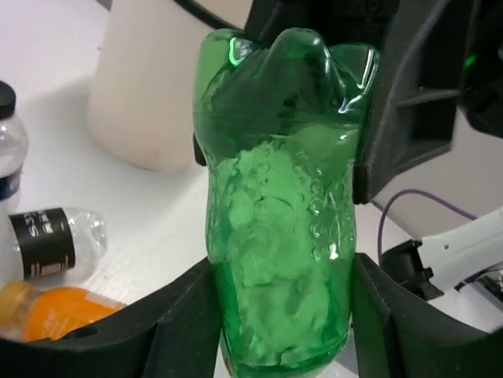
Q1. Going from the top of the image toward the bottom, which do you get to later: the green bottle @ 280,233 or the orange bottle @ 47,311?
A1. the orange bottle

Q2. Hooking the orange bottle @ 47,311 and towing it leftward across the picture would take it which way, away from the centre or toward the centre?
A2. away from the centre

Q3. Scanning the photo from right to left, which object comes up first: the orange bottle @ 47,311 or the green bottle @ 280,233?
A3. the green bottle

